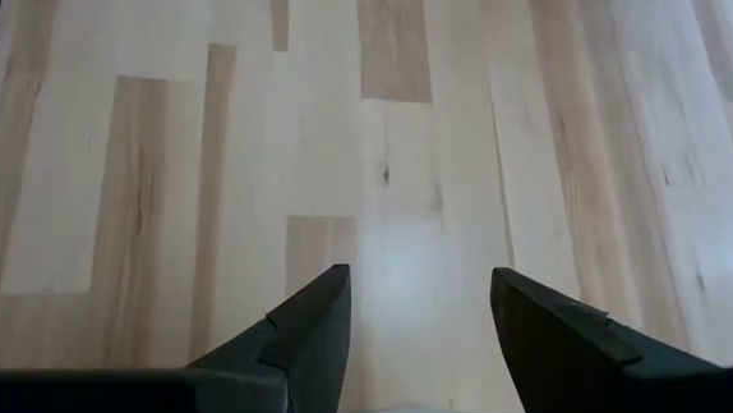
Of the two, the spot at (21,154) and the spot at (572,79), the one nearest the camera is the spot at (21,154).
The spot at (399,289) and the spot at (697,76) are 13 inches apart.
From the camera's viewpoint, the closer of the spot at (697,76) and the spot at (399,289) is the spot at (399,289).
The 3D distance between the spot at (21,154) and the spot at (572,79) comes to 13 inches.
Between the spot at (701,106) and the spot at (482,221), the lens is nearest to the spot at (482,221).
